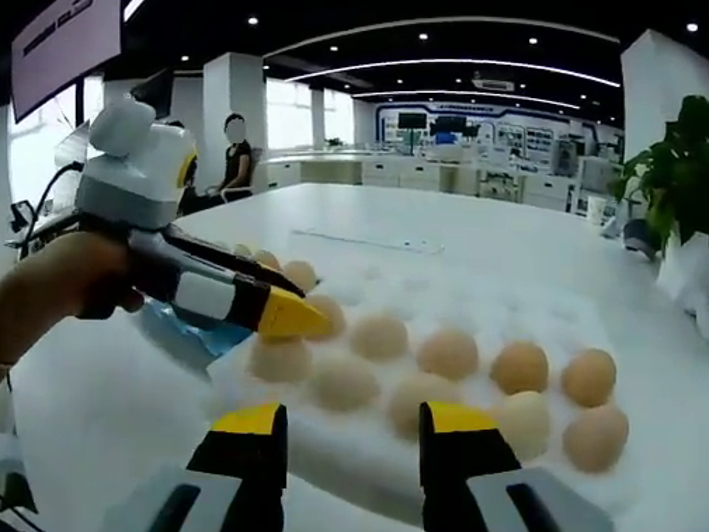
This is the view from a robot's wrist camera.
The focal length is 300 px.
estimated depth of the spot at column 476, row 76: 5.09 meters
the spot at column 232, row 357 distance from the spot at column 191, row 79: 5.69 meters
the spot at column 277, row 117 z-depth: 5.28 meters
the spot at column 232, row 357 camera distance: 0.20 meters
range to the spot at column 332, row 333: 0.22 meters
